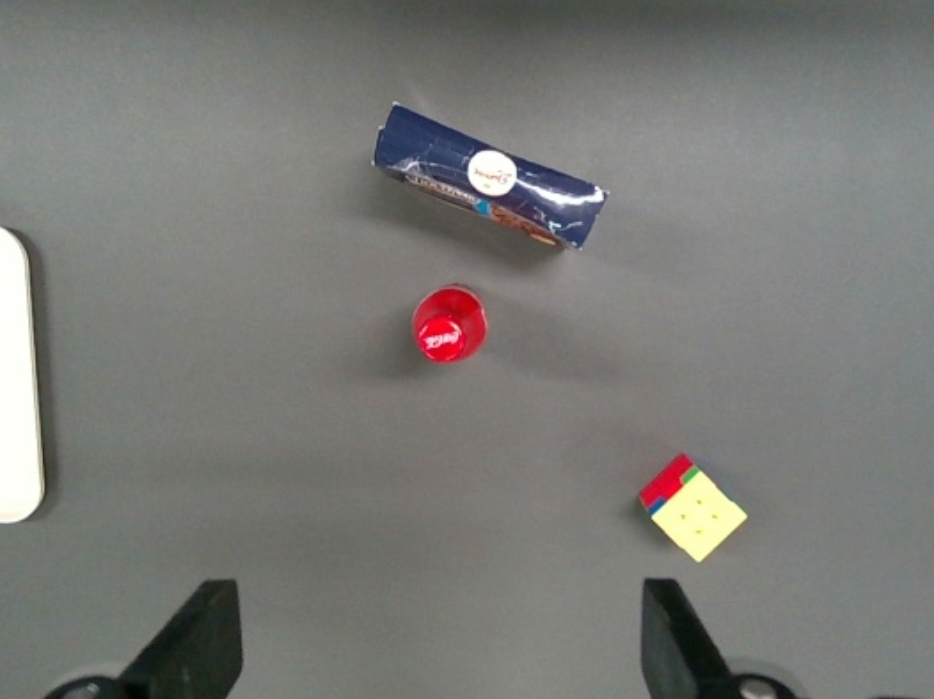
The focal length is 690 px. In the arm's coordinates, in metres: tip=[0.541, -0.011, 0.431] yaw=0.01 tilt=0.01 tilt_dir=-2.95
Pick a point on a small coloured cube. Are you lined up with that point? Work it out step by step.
Small coloured cube: pixel (684, 502)
Going straight down, the gripper lands at: (474, 352)
Gap right in the picture ~ 0.170 m
Gap up in the picture ~ -0.120 m
Picture right, in the arm's axes = (cos(yaw), sin(yaw)) = (cos(0.01), sin(0.01)) = (1.000, 0.010)
Picture up, in the arm's axes = (-sin(yaw), cos(yaw)) = (-0.010, 1.000)
Move = gap right * picture right + gap up * picture up = 0.170 * (1.000, 0.010) + (-0.120) * (-0.010, 1.000) = (0.171, -0.118) m
Target = tip + move = (0.541, -0.011) + (0.171, -0.118) = (0.712, -0.129) m
Length of the move = sqrt(0.171**2 + (-0.118)**2) = 0.208 m
Lined up (within 0.02 m)? 0.208 >= 0.02, so no
